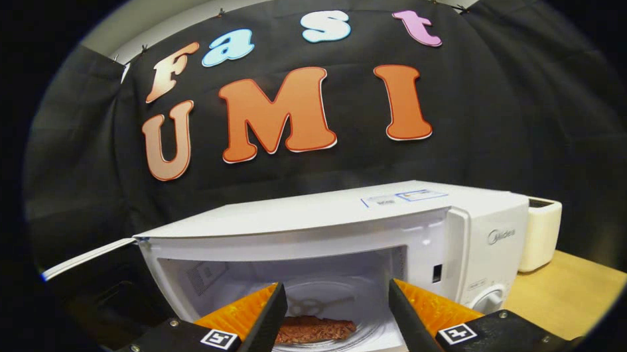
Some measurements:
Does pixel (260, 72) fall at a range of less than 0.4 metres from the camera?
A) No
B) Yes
A

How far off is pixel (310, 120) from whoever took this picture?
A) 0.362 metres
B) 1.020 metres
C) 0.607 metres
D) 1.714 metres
C

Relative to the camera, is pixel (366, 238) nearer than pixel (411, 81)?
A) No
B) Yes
B

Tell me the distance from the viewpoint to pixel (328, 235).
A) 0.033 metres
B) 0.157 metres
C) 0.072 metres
B

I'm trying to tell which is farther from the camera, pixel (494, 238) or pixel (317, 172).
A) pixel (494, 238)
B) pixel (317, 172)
B

